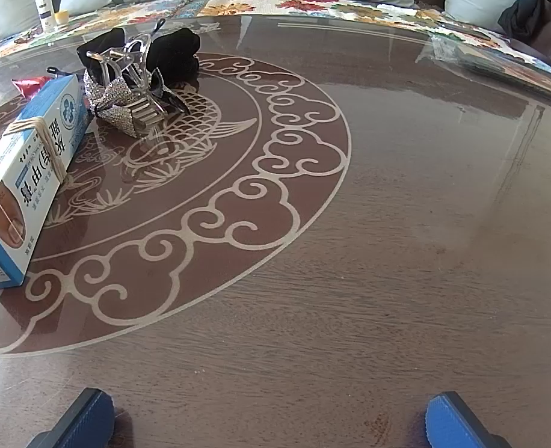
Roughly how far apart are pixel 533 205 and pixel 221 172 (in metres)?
0.187

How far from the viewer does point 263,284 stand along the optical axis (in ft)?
0.464

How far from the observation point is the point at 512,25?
85.7cm

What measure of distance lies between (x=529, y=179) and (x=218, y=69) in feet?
0.858

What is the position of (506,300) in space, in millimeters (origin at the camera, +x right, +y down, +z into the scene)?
(102, 30, 137)

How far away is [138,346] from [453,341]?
117mm

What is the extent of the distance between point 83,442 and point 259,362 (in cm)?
6.3

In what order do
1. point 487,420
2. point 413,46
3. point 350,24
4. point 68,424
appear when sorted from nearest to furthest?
point 68,424 → point 487,420 → point 413,46 → point 350,24

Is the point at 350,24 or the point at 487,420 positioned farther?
the point at 350,24

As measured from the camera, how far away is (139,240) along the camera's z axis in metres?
0.158

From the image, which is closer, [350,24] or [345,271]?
[345,271]

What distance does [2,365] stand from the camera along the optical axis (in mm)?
110

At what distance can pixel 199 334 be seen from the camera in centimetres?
12.5

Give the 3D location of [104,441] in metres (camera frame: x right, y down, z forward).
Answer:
(-0.053, 0.064, 0.090)

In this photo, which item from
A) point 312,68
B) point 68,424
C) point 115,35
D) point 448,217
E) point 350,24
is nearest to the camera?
point 68,424

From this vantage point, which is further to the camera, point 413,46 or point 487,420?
point 413,46

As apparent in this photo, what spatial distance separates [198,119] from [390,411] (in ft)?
0.671

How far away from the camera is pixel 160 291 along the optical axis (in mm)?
138

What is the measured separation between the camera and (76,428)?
0.250 feet

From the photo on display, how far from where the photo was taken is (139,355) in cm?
11.8

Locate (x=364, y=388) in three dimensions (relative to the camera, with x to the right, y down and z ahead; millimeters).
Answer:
(30, 54, 111)

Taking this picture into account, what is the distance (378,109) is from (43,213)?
227 mm

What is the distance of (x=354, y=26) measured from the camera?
1.472 ft
